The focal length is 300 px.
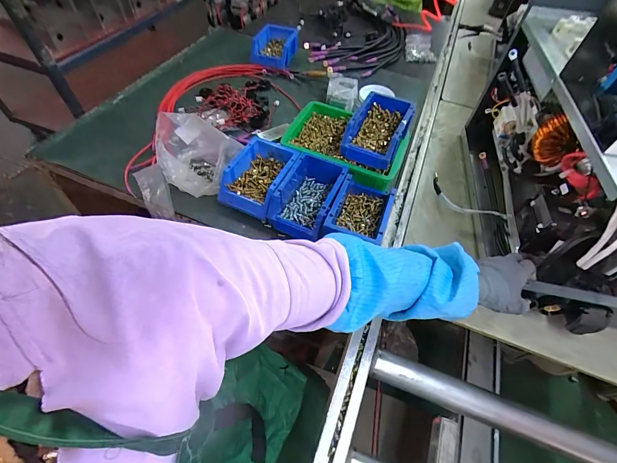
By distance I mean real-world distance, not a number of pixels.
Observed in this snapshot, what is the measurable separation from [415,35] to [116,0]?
1343 millimetres

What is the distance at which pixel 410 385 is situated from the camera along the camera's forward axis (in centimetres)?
47.9

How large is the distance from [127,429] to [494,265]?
1.555 ft

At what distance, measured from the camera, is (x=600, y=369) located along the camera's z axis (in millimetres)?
485

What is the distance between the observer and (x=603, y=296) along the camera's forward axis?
45.1cm

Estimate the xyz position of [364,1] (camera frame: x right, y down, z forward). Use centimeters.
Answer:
(25.2, -103.4, 134.3)

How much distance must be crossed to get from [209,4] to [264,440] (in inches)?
100.33

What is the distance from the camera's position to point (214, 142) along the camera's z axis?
0.606 m

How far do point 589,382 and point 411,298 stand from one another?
4.254 feet

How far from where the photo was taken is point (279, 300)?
0.246 meters

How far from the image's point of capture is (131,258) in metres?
0.168

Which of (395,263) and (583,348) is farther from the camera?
(583,348)

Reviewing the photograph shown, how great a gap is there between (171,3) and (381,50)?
1.281 meters

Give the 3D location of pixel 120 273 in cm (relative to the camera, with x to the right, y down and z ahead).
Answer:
(-10.3, 2.3, 16.3)

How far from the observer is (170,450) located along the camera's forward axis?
20.4cm

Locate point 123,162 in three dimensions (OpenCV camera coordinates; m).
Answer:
(-0.405, -0.150, 0.654)

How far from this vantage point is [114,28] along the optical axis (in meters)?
1.393

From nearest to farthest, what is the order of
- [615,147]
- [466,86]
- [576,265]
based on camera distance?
[615,147]
[576,265]
[466,86]

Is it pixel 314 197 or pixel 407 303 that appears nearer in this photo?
pixel 407 303

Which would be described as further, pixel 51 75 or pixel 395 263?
pixel 51 75

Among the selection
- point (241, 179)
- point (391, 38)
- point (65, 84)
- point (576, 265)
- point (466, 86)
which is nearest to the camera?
point (576, 265)

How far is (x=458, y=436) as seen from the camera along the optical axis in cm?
62.1

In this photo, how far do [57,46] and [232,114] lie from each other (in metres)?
1.175
